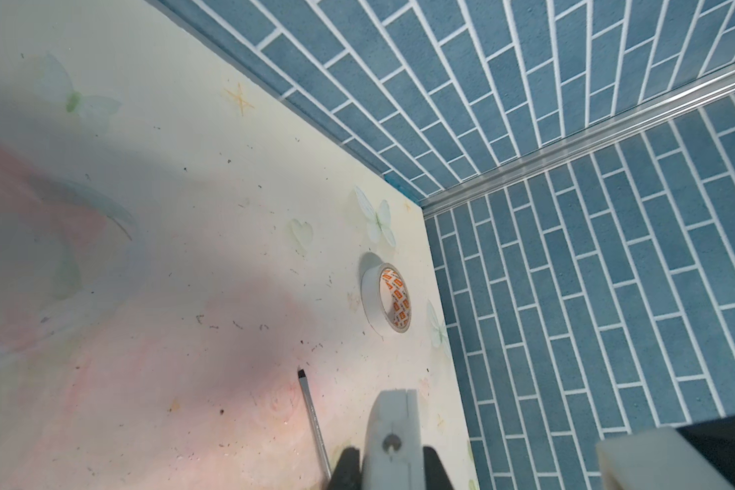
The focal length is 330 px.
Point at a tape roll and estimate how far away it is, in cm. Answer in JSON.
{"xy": [380, 308], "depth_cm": 41.7}
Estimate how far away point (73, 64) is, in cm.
21.6
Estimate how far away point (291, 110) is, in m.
0.407
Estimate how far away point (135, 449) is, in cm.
19.0
